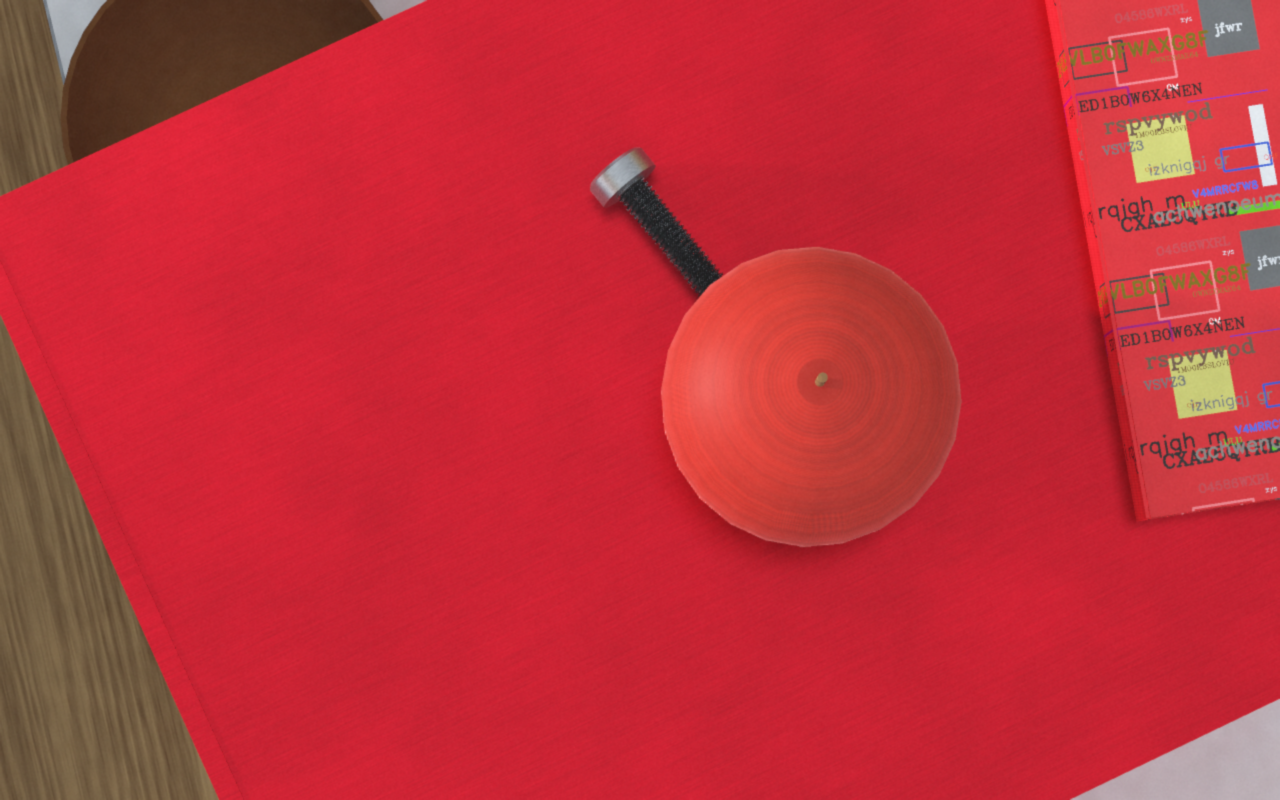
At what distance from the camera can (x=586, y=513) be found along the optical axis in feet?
2.430

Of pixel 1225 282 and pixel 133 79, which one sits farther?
pixel 133 79

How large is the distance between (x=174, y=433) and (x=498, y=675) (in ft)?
0.378

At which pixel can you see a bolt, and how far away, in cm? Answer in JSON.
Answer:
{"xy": [653, 215], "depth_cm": 73.6}

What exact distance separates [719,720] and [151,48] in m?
0.688

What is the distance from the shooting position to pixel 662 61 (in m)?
0.754

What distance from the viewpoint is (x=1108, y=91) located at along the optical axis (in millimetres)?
738

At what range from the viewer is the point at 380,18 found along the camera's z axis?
128.0 cm

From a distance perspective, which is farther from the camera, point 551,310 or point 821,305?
point 551,310

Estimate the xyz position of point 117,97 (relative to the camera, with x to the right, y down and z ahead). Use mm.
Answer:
(-261, -151, 1305)

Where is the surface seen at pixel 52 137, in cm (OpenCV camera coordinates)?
(-49.3, -22.0, 219.0)

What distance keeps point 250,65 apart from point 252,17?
24 mm

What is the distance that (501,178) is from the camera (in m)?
0.751

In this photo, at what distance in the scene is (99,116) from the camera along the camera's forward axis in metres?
1.297

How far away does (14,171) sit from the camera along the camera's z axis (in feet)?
7.174

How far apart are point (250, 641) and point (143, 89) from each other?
63.4cm

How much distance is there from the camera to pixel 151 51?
1.311 m
